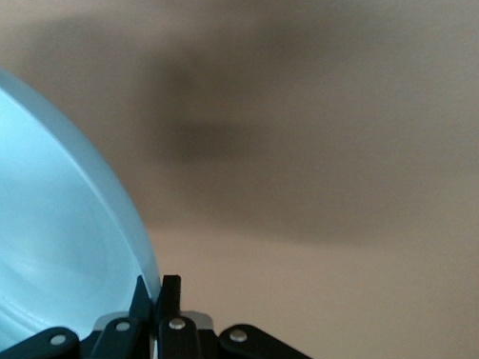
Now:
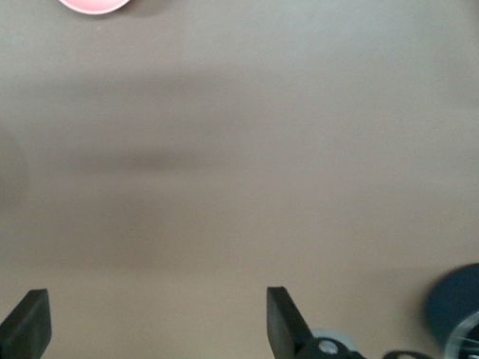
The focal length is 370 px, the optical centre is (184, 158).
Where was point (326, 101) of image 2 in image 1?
[434, 79]
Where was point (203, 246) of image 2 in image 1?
[214, 287]
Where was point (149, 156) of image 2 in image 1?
[121, 167]
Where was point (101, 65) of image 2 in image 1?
[26, 28]
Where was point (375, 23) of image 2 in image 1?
out of view
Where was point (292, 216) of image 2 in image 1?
[353, 267]
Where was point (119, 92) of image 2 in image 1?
[61, 72]
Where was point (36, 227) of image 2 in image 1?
hidden
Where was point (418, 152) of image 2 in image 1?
out of view
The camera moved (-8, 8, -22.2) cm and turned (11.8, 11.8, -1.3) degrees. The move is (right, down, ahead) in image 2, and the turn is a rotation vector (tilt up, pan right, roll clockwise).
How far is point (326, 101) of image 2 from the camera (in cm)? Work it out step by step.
Same point in image 1: (434, 79)
Lens distortion: small
Corrected for the turn = (434, 79) rotated by (-11.8, -11.8, 1.3) degrees = (332, 165)
Shift in y = 165 - 101 = 64 px
Pixels from centre = 165 - 158 = 7 px
Depth = (focal length * move down - pixels from centre * move ahead) / shift = (370 * 8 - 7 * (-22.2)) / 64 = (2960 - (-155.4)) / 64 = 3115.4 / 64 = 48.7 cm
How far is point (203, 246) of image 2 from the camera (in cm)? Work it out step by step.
Same point in image 1: (214, 287)
Lens distortion: small
Corrected for the turn = (214, 287) rotated by (-11.8, -11.8, 1.3) degrees = (132, 382)
Shift in y = 382 - 246 = 136 px
Pixels from centre = 382 - 158 = 224 px
Depth = (focal length * move down - pixels from centre * move ahead) / shift = (370 * 8 - 224 * (-22.2)) / 136 = (2960 - (-4972.8)) / 136 = 7932.8 / 136 = 58.3 cm
